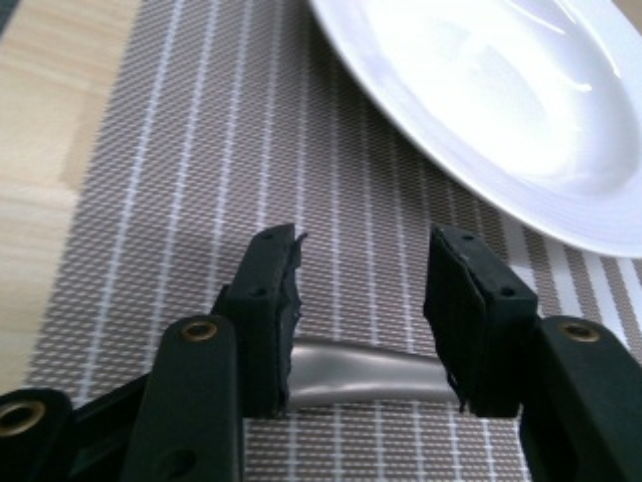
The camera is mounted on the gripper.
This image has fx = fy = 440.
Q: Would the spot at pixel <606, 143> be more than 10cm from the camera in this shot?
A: yes
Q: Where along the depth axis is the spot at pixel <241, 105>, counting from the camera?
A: roughly 15.4cm
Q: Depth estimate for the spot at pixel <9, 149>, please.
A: roughly 11.7cm
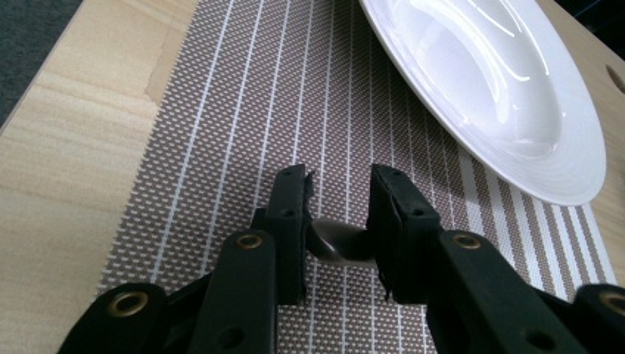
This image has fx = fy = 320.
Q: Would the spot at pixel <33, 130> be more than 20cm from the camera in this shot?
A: no
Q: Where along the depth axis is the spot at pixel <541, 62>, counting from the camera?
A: roughly 23.0cm
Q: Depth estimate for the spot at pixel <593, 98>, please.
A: roughly 35.4cm
